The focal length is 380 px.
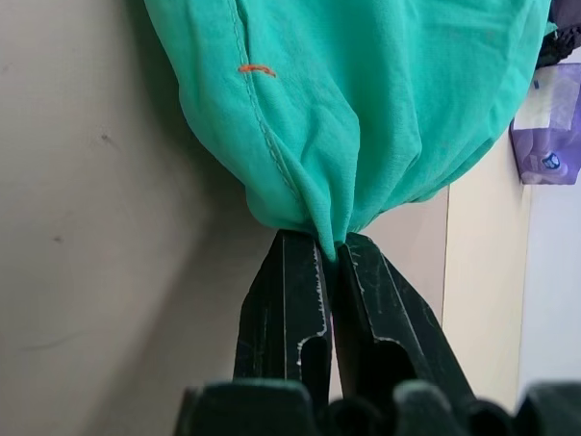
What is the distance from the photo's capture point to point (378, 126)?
0.088 m

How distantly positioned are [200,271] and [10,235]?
40mm

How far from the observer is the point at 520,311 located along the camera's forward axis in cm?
52.8

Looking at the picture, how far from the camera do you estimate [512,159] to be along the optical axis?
0.418 meters

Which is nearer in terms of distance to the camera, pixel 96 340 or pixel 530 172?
pixel 96 340

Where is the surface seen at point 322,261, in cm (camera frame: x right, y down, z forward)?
(0.7, 0.9, 8.0)

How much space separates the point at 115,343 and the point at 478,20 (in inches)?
4.80

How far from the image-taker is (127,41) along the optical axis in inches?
3.08

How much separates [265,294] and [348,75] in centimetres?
5.5

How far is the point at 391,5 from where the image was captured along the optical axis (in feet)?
0.285

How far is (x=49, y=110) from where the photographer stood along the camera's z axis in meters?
0.066

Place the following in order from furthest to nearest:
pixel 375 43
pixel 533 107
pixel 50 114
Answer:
pixel 533 107, pixel 375 43, pixel 50 114

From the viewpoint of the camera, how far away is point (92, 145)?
7.3 centimetres

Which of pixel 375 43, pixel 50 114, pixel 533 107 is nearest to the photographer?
pixel 50 114

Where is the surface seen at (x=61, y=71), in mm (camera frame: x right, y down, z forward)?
(-41, -26, 68)

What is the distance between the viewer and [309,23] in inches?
3.36

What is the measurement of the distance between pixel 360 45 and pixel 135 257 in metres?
0.069

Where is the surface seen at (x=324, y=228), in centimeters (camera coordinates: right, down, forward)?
(0.7, 0.2, 7.9)

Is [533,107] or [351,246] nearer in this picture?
[351,246]

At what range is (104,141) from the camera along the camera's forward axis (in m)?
0.075

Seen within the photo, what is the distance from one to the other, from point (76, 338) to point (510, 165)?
0.451 metres

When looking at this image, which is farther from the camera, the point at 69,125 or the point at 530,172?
the point at 530,172
